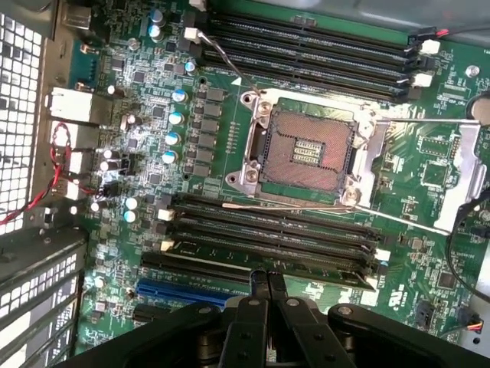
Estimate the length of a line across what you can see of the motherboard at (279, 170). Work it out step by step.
Actual size ≈ 23.5 cm
Edge pixels: (92, 176), (485, 164)
Size in pixels = √((485 − 92)² + (176 − 164)²) = 393 px
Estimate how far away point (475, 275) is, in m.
0.22
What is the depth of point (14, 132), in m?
0.16
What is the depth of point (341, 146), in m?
0.20
